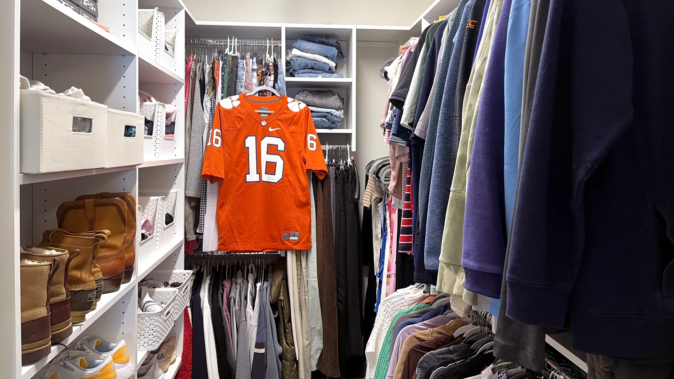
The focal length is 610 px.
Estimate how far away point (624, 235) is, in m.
1.364
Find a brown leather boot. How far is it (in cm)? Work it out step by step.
Position in the image: (35, 309)
Opposite edges: (32, 363), (37, 261)
Apparent span = sqrt((37 - 32)**2 + (363 - 261)**2) = 102 px
True span ~ 26.4 cm
Depth = focal length * true span / apparent span = 610 * 26.4 / 102 = 157.9 cm
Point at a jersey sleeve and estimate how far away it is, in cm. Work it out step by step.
Position in the image: (214, 152)
Opposite edges: (212, 183), (218, 104)
Apparent span = sqrt((218 - 212)**2 + (183 - 104)**2) = 79 px
True span ~ 38.3 cm
Depth = focal length * true span / apparent span = 610 * 38.3 / 79 = 295.7 cm
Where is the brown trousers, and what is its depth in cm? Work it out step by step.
Position in the image: (326, 280)
Opposite edges: (326, 175), (330, 376)
Apparent span = sqrt((330 - 326)**2 + (376 - 175)**2) = 201 px
True span ~ 103.8 cm
Depth = focal length * true span / apparent span = 610 * 103.8 / 201 = 315.0 cm
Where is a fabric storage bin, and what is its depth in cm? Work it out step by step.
Position in the image: (60, 133)
Opposite edges: (21, 123), (105, 144)
Apparent span = sqrt((105 - 21)**2 + (144 - 123)**2) = 87 px
True span ~ 23.2 cm
Depth = focal length * true span / apparent span = 610 * 23.2 / 87 = 162.7 cm
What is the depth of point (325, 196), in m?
3.176
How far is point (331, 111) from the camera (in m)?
3.259
